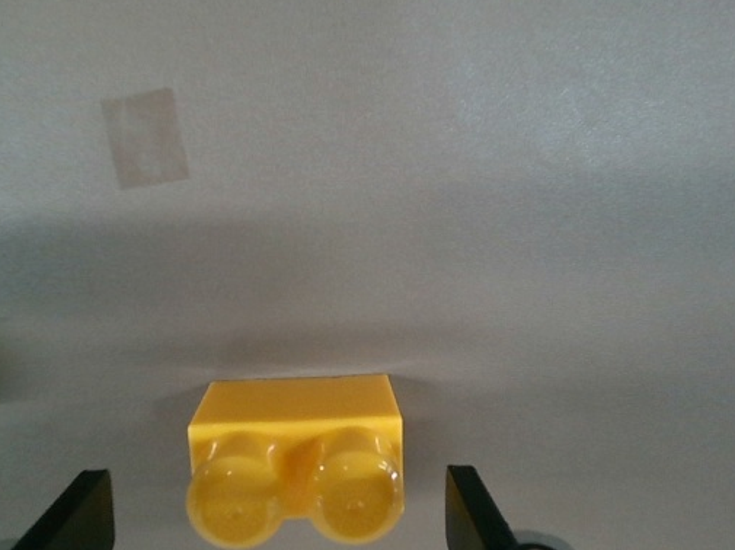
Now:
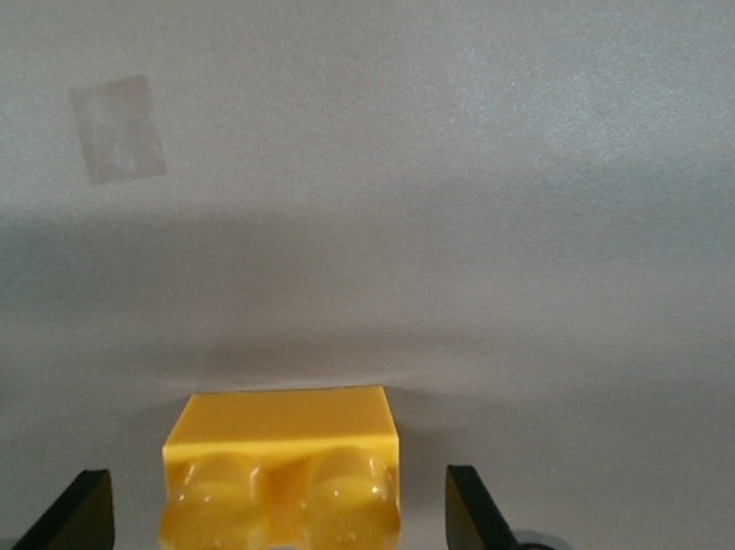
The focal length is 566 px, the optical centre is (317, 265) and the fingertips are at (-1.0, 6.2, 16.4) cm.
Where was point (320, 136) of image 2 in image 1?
[331, 144]
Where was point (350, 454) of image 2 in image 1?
[357, 433]
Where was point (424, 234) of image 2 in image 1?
[425, 235]
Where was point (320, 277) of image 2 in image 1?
[330, 273]
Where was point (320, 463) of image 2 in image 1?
[331, 441]
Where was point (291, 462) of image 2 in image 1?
[304, 441]
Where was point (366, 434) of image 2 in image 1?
[372, 416]
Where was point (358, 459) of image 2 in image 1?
[365, 437]
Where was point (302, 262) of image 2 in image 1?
[313, 260]
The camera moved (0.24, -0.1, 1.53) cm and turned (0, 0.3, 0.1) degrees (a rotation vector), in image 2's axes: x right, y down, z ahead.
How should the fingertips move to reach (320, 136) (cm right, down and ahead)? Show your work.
Same point in image 1: (331, 144)
Lens distortion: small
Without the rotation = (331, 144) rotated by (0, -0.3, -0.1) degrees = (328, 144)
Shift in x = 328 - 320 = 8 px, too small to triangulate
Depth by eye ≈ 17.1 cm
Right of the camera = (x - centre x) * depth / focal length = (320 - 317) * 17.1 / 566 = 0.1 cm
Down from the camera = (y - centre y) * depth / focal length = (136 - 265) * 17.1 / 566 = -3.9 cm
From the fingertips = (right, down, depth) - fingertips = (0.1, -3.9, 17.1) - (-1.0, 6.2, 16.4) = (1.1, -10.1, 0.7) cm
Would the fingertips close on that exact spot? no
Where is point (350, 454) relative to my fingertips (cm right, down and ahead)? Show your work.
Same point in image 1: (357, 433)
Lens distortion: small
Without the rotation = (357, 433) rotated by (0, -0.3, -0.1) degrees = (354, 433)
Shift in y = 433 - 454 = -21 px
Pixels from centre = 433 - 265 = 168 px
Depth = (focal length * move down - pixels from centre * move ahead) / shift = (566 * (-0.1) - 168 * 1.53) / (-21) = (-56.6 - 257.04) / (-21) = -313.64 / (-21) = 14.9 cm
Right of the camera = (x - centre x) * depth / focal length = (350 - 317) * 14.9 / 566 = 0.9 cm
Down from the camera = (y - centre y) * depth / focal length = (454 - 265) * 14.9 / 566 = 5.0 cm
From the fingertips = (right, down, depth) - fingertips = (0.9, 5.0, 14.9) - (-1.0, 6.2, 16.4) = (1.9, -1.2, -1.5) cm
Would the fingertips close on that exact spot? maybe
